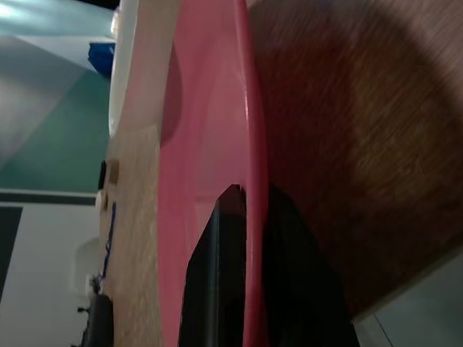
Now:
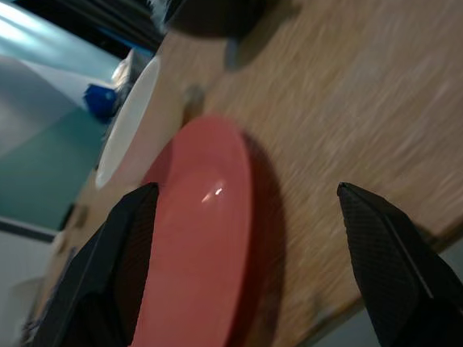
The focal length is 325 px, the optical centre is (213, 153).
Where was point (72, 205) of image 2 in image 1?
[104, 163]
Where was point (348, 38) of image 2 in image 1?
out of view
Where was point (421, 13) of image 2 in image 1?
out of view
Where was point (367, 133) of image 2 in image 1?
out of view
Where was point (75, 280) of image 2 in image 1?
on the gripper
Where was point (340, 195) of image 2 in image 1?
on the gripper
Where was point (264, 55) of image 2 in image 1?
out of view
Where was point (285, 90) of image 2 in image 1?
out of view
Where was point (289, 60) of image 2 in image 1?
out of view
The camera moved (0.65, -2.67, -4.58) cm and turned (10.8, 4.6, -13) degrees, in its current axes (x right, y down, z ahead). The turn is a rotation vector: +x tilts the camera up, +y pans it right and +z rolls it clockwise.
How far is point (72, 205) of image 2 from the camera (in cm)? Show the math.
Match in image 1: (104, 163)
Lens distortion: small
Corrected for the turn = (104, 163) rotated by (-10.8, -4.6, 13) degrees = (66, 197)
Shift in y = 197 - 205 = -8 px, too small to triangulate
Depth by eye: about 84.7 cm
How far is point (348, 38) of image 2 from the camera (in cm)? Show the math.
Match in image 1: out of view, so can't triangulate
Depth by eye: about 17.0 cm
